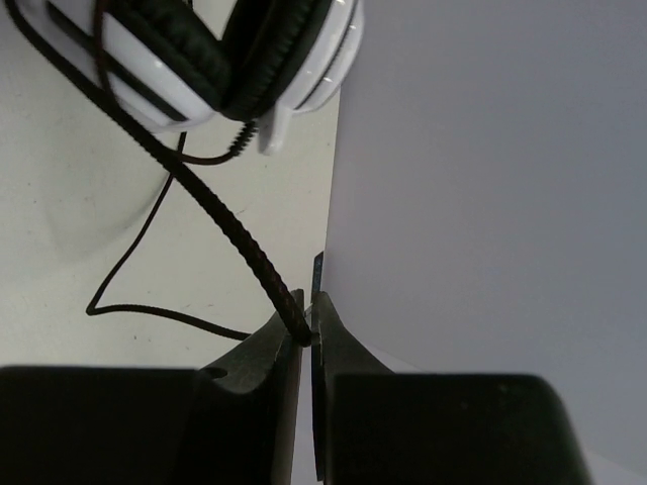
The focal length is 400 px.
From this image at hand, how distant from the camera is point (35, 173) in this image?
0.285m

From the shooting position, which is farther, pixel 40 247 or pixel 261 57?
pixel 40 247

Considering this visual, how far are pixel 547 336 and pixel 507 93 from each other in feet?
1.200

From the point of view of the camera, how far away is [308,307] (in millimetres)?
115

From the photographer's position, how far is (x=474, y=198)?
0.577 m

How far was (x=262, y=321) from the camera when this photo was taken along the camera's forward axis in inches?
25.35

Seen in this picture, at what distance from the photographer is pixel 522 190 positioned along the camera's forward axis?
537 millimetres

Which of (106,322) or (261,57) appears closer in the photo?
(261,57)

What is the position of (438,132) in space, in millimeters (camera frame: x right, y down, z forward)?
(164, -166, 565)

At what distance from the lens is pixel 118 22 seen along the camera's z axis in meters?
0.150

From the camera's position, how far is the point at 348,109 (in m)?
0.625

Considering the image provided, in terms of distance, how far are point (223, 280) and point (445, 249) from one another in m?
0.348

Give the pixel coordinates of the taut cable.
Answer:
(222, 222)

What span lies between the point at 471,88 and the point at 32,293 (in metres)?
0.535

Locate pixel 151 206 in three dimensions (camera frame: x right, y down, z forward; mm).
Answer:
(-167, -41, 382)

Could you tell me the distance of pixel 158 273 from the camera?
0.417 m

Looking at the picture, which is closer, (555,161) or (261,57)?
(261,57)

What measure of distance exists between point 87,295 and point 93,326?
3.6 cm
